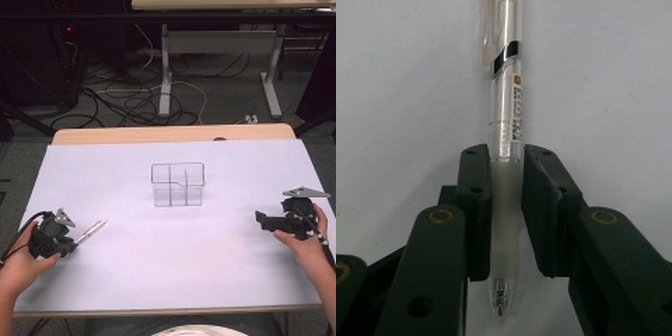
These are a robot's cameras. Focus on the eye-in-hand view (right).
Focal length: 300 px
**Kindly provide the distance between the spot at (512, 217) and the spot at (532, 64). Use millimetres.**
~60 millimeters.

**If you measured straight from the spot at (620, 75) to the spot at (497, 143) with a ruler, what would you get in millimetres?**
~57 millimeters.

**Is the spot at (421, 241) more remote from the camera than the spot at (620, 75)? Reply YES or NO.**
NO.

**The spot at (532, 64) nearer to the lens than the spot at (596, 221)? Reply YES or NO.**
NO.

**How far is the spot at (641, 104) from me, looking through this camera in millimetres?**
~116 millimeters.

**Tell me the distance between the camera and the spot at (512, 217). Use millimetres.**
~100 millimeters.

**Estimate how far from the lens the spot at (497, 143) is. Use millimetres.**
~98 millimeters.

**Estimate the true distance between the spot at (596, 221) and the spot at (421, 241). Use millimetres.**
~40 millimeters.

